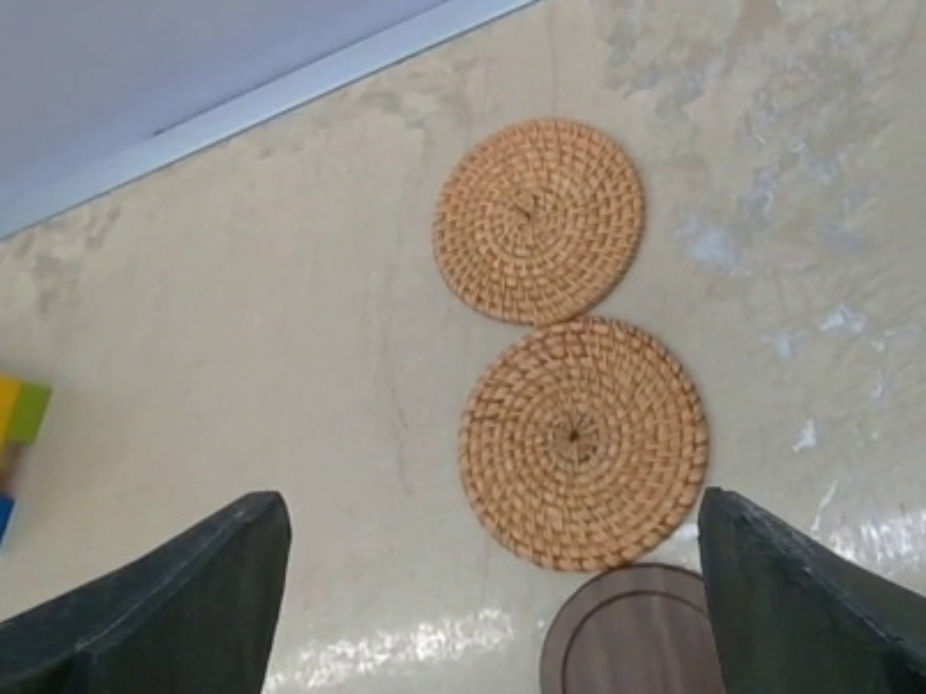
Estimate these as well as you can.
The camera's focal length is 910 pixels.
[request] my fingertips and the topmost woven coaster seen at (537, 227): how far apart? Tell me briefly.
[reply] Approximately 280 mm.
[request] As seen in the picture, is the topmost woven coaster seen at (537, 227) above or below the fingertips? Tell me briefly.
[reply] The topmost woven coaster seen at (537, 227) appears above the fingertips in the picture.
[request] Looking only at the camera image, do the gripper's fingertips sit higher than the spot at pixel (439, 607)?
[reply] Yes.
